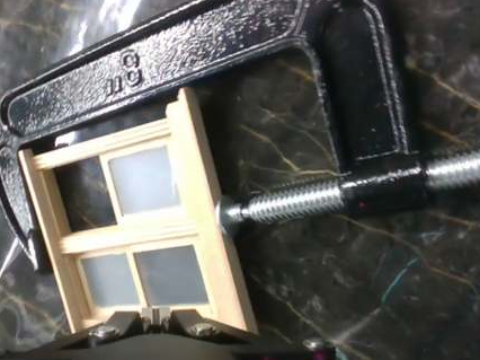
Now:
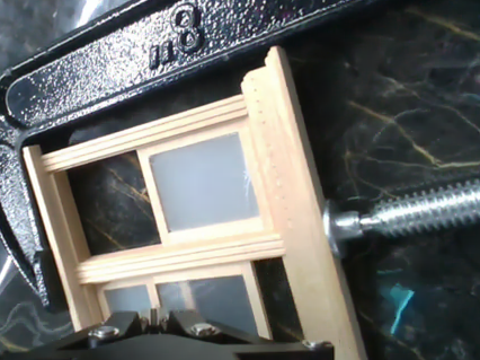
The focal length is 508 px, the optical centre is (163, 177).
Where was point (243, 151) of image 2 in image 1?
[170, 159]
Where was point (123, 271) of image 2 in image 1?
[92, 244]
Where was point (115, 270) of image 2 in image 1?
[86, 244]
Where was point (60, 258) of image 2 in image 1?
[46, 235]
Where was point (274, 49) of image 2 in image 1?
[182, 89]
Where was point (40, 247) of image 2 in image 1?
[32, 226]
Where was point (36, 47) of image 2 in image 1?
[29, 74]
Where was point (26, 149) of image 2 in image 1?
[21, 152]
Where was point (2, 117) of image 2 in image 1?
[5, 127]
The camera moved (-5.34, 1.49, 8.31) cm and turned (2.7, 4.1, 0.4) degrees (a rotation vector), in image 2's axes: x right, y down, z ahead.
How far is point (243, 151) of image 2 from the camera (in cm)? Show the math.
In image 1: (170, 159)
Lens distortion: small
Corrected for the turn = (170, 159) rotated by (-2.7, -4.1, -0.4) degrees = (134, 183)
Disparity in x = 134 - 243 = -109 px
Pixels from centre = 134 - 163 = -29 px
Depth = (focal length * move right - pixels from centre * move ahead) / disparity = (508 * (-5.34) - (-29) * 8.31) / (-109) = (-2712.72 - (-240.99)) / (-109) = -2471.73 / (-109) = 22.7 cm
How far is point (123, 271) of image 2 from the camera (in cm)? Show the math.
In image 1: (92, 244)
Lens distortion: small
Corrected for the turn = (92, 244) rotated by (-2.7, -4.1, -0.4) degrees = (54, 270)
Disparity in x = 54 - 123 = -69 px
Pixels from centre = 54 - 163 = -109 px
Depth = (focal length * move right - pixels from centre * move ahead) / disparity = (508 * (-5.34) - (-109) * 8.31) / (-69) = (-2712.72 - (-905.79)) / (-69) = -1806.93 / (-69) = 26.2 cm
